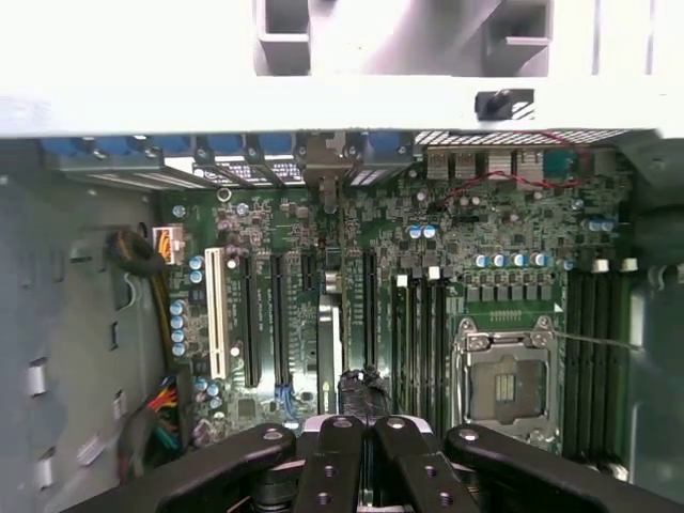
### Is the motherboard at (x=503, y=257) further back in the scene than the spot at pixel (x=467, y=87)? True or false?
true

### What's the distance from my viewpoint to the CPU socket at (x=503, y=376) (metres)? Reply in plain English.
From the viewpoint of this photo, the CPU socket at (x=503, y=376) is 0.296m away.

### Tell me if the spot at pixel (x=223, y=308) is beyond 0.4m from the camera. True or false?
false

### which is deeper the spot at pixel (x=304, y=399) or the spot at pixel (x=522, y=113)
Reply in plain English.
In this photo, of the spot at pixel (x=304, y=399) and the spot at pixel (x=522, y=113), the more distant one is the spot at pixel (x=304, y=399).

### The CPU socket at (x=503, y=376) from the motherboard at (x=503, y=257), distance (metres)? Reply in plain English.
The distance of the CPU socket at (x=503, y=376) from the motherboard at (x=503, y=257) is about 0.085m.

